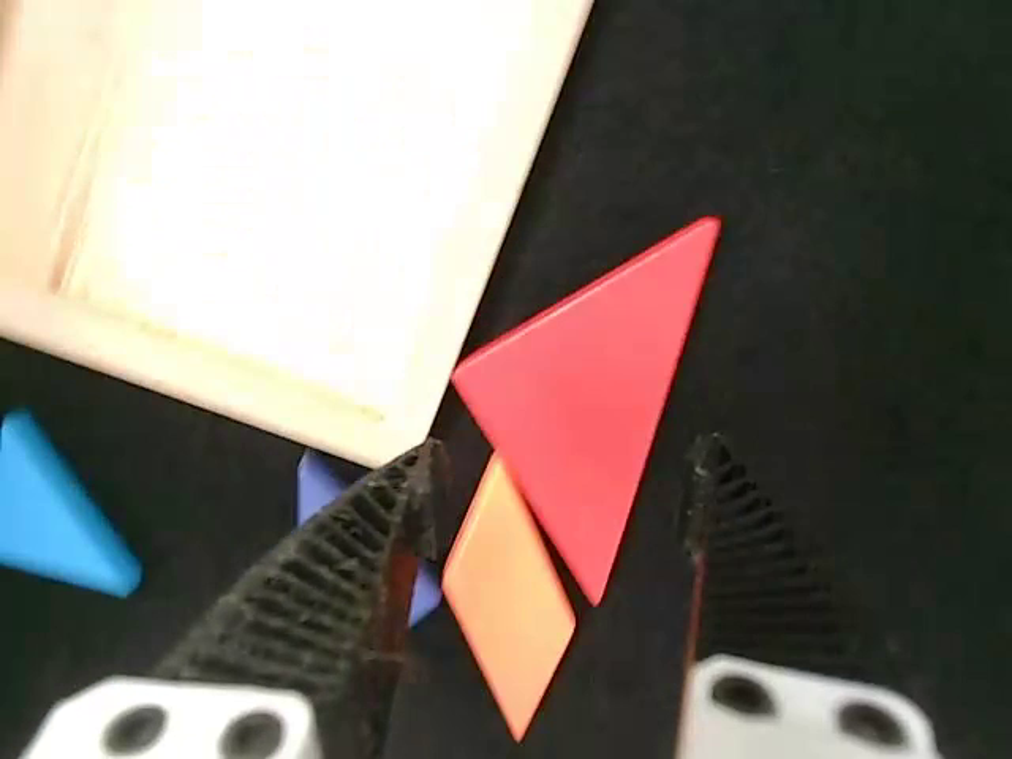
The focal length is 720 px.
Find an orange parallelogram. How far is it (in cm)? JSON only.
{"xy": [509, 601], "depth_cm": 17.3}
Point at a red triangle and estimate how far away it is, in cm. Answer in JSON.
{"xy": [609, 388], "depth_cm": 16.9}
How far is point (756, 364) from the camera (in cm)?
17.2
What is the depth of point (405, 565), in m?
0.109
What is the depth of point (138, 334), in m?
0.162
